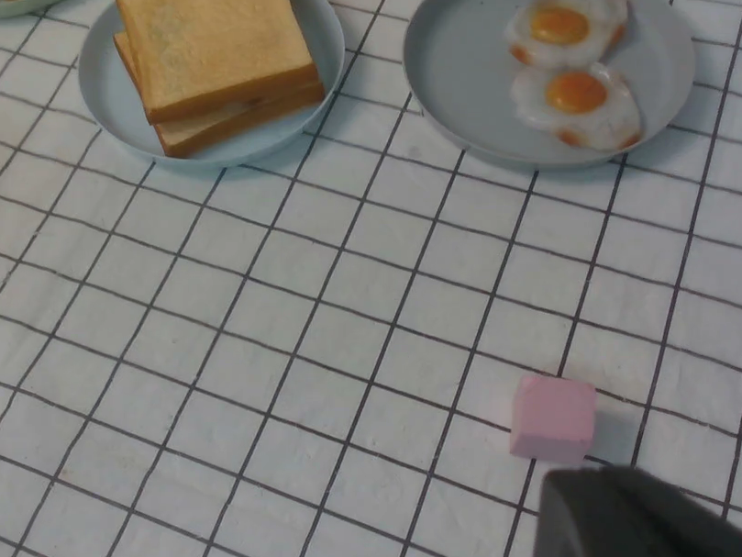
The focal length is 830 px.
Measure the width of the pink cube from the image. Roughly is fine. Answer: Approximately 4 cm
